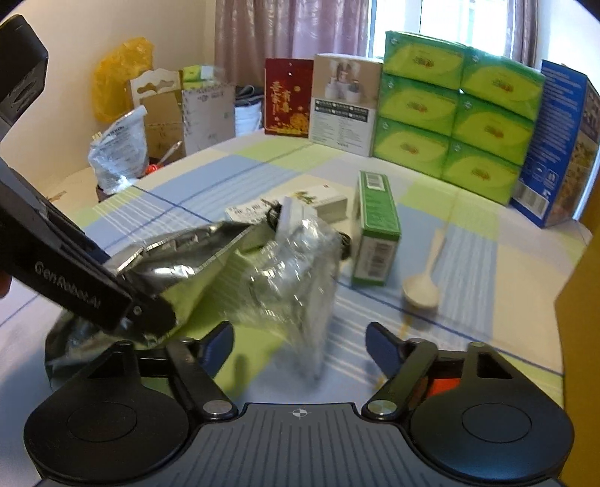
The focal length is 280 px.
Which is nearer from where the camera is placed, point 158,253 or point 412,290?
point 158,253

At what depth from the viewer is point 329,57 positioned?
40.4 centimetres

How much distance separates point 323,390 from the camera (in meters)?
0.160

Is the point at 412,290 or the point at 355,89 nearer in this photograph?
the point at 412,290

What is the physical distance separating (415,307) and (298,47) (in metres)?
1.529

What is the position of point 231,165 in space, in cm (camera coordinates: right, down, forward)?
(-10.5, -15.0, 42.2)

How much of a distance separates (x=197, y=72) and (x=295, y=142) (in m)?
0.993

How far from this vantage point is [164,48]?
1261mm

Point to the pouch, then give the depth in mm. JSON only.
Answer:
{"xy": [180, 262], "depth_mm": 163}

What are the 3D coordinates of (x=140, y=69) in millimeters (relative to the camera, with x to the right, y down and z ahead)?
(-790, -956, 1009)

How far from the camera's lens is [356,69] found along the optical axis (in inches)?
15.47

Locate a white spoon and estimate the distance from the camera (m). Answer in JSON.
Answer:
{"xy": [422, 284], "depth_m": 0.219}

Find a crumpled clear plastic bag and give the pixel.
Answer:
[296,269]

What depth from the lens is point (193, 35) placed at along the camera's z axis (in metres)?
1.373

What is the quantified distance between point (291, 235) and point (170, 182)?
12.30 inches

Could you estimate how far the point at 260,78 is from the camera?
142.3 centimetres

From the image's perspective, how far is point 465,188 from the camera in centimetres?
40.8

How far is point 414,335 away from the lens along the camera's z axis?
0.637ft

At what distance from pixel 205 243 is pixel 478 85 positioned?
0.436 m

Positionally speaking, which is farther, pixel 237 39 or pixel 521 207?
pixel 237 39
